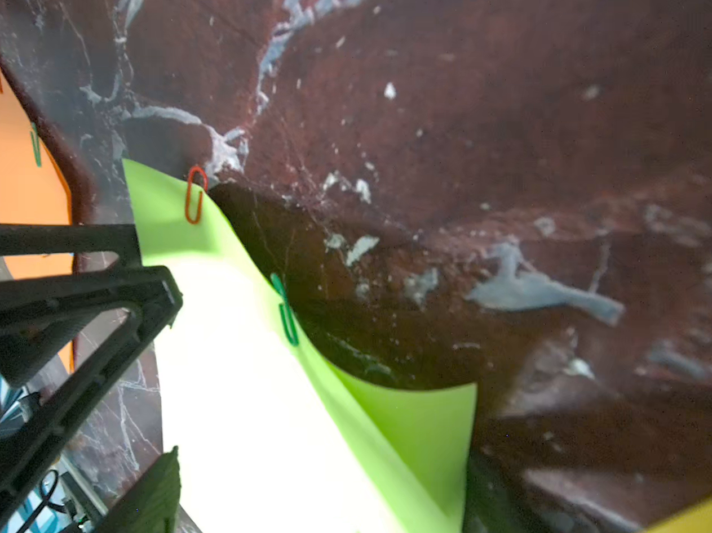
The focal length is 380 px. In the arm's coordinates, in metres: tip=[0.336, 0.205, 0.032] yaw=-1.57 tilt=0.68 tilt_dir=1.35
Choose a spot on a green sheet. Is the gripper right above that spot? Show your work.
Green sheet: pixel (323, 461)
Where the gripper would land: (362, 422)
Offset right in the picture ≈ -0.015 m
Offset up in the picture ≈ -0.023 m
Picture right, in the arm's axes = (cos(yaw), sin(yaw)) = (cos(-1.57), sin(-1.57)) = (0.001, -1.000)
Picture up, in the arm's axes = (-sin(yaw), cos(yaw)) = (1.000, 0.001)
Move = offset right × picture right + offset up × picture up = -0.015 × (0.001, -1.000) + (-0.023) × (1.000, 0.001) = (-0.023, 0.015) m
New position = tip + move = (0.336, 0.205) + (-0.023, 0.015) = (0.313, 0.220) m
Distance to move = √((-0.023)² + 0.015²) = 0.027 m
Lined up (within 0.02 m)? 0.027 ≥ 0.02, so no
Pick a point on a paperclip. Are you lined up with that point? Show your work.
Paperclip: pixel (274, 278)
Where the gripper would land: (362, 422)
Offset right in the picture ≈ -0.035 m
Offset up in the picture ≈ 0.033 m
Picture right, in the arm's axes = (cos(yaw), sin(yaw)) = (cos(-1.57), sin(-1.57)) = (0.001, -1.000)
Picture up, in the arm's axes = (-sin(yaw), cos(yaw)) = (1.000, 0.001)
Move = offset right × picture right + offset up × picture up = -0.035 × (0.001, -1.000) + 0.033 × (1.000, 0.001) = (0.033, 0.035) m
New position = tip + move = (0.336, 0.205) + (0.033, 0.035) = (0.369, 0.240) m
Distance to move = √(0.033² + 0.035²) = 0.048 m
Lined up (within 0.02 m)? 0.048 ≥ 0.02, so no
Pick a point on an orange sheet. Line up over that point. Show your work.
Orange sheet: pixel (30, 188)
Where the gripper would land: (362, 422)
Offset right in the picture ≈ -0.261 m
Offset up in the picture ≈ 0.036 m
Picture right, in the arm's axes = (cos(yaw), sin(yaw)) = (cos(-1.57), sin(-1.57)) = (0.001, -1.000)
Picture up, in the arm's axes = (-sin(yaw), cos(yaw)) = (1.000, 0.001)
Move = offset right × picture right + offset up × picture up = -0.261 × (0.001, -1.000) + 0.036 × (1.000, 0.001) = (0.036, 0.261) m
New position = tip + move = (0.336, 0.205) + (0.036, 0.261) = (0.372, 0.466) m
Distance to move = √(0.036² + 0.261²) = 0.263 m
Lined up before moving (within 0.02 m)? 0.263 ≥ 0.02, so no
